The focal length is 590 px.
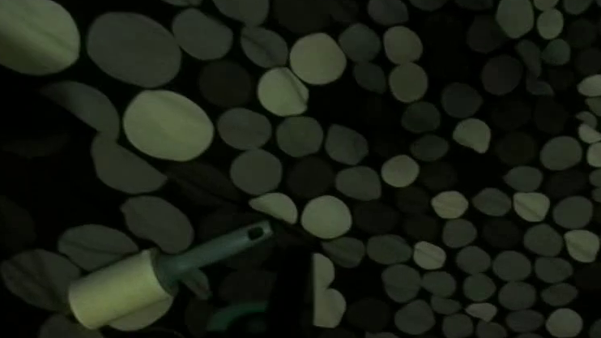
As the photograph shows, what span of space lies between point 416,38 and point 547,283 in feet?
1.12

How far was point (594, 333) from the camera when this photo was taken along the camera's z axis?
2.350 ft

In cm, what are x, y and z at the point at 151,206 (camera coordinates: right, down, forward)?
(-16.5, 4.3, 68.4)

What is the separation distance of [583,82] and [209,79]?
38.1cm

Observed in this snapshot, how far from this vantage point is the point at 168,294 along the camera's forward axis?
2.260 feet

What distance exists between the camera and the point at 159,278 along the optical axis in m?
0.68

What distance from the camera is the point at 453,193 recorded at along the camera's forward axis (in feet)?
2.14

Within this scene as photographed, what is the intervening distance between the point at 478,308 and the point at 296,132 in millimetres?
317

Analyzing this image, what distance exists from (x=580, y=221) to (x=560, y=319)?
0.461 feet

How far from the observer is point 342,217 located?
674 mm

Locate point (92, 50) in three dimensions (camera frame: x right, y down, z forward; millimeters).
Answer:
(-202, -115, 615)

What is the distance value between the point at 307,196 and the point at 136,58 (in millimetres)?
225

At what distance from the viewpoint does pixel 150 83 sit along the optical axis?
0.62 metres

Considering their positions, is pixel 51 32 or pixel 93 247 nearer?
pixel 51 32

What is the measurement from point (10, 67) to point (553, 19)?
1.762 feet

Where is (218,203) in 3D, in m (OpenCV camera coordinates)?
(-0.091, 0.040, 0.677)

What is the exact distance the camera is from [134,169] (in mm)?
667

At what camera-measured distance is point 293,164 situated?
651mm

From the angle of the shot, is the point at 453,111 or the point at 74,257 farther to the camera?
the point at 74,257

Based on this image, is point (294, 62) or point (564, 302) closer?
point (294, 62)

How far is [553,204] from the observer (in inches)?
25.50
